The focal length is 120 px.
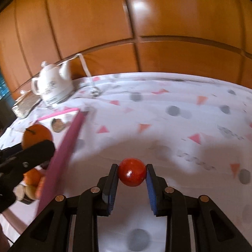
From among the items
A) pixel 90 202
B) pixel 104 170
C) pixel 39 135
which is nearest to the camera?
pixel 90 202

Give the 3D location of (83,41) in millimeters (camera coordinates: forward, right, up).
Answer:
(372, -173, 346)

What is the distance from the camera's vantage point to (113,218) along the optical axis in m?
0.12

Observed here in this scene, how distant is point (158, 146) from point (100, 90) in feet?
1.00

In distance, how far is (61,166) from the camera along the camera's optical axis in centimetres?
17.8

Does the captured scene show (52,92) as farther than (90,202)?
Yes

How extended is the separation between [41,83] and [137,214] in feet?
1.64

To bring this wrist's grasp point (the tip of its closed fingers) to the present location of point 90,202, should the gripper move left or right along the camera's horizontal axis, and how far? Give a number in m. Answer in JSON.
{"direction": "left", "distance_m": 0.030}

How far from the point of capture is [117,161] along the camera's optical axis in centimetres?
18.2

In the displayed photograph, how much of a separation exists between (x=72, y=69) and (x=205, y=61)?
1.795 ft

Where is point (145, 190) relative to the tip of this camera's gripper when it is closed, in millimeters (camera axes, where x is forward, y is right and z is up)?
(14, 18, -37)

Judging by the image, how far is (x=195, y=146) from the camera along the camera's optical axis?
0.18 meters

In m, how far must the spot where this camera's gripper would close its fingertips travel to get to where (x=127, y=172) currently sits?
0.02

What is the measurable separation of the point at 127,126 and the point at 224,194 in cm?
21.2

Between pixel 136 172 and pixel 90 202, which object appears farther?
pixel 136 172

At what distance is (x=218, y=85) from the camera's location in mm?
286

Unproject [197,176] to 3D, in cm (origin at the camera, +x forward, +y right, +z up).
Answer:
(13.7, 10.2, -7.0)

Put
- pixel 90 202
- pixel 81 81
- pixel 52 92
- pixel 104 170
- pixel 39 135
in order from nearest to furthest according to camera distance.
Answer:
pixel 90 202 → pixel 39 135 → pixel 104 170 → pixel 52 92 → pixel 81 81

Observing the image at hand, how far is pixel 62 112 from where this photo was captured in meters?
0.29

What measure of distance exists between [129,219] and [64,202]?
9.4cm

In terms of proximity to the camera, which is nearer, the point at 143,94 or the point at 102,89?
the point at 143,94

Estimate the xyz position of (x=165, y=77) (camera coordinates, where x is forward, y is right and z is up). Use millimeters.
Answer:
(359, 128, 165)

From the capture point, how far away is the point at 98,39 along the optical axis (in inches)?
13.97

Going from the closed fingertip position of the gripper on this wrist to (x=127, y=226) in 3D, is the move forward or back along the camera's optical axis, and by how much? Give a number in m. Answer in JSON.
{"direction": "back", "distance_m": 0.021}

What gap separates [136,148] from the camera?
196 millimetres

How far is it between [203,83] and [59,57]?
24.83 inches

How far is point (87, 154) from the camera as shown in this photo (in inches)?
7.69
